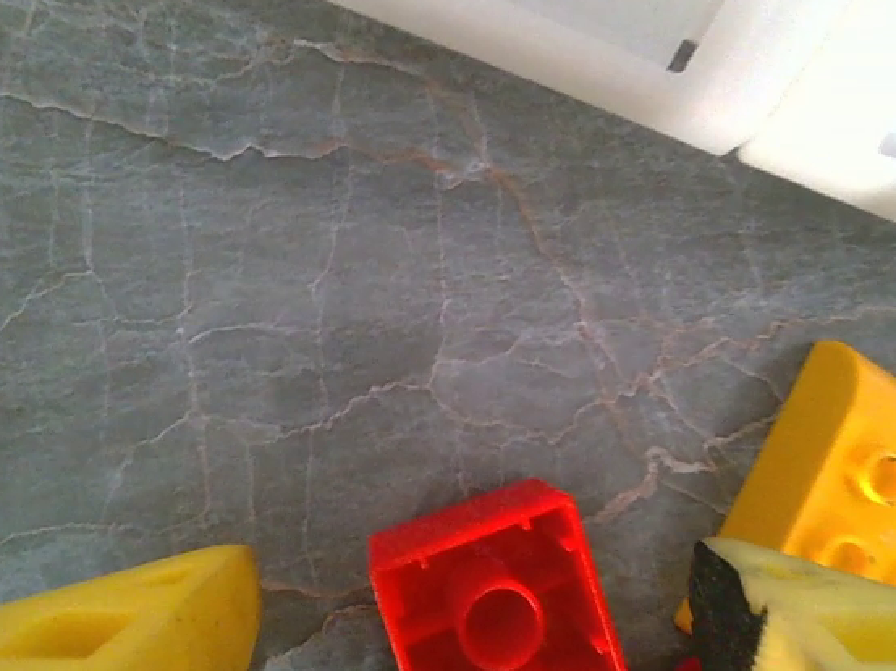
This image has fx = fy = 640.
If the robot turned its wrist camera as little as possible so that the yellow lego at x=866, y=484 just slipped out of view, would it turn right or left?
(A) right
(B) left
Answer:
(B)
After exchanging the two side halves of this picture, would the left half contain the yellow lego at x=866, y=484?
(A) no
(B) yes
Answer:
(B)
